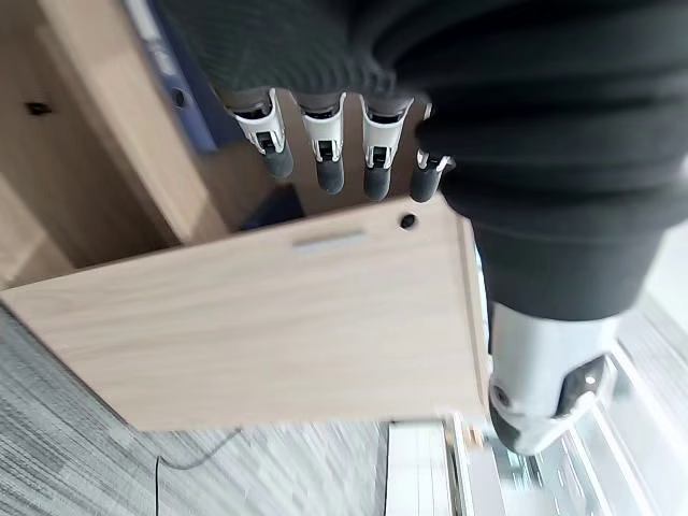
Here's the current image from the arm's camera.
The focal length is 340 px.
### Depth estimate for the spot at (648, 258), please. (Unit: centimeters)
7.3 centimeters, roughly.

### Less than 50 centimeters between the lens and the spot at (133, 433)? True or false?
false

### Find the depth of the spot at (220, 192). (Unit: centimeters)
About 54.0 centimeters from the camera.

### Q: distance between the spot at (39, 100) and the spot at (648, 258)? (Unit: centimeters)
Approximately 95.5 centimeters.

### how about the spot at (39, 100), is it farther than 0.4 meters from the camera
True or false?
true

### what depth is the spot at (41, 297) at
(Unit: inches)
Maybe 23.6 inches.

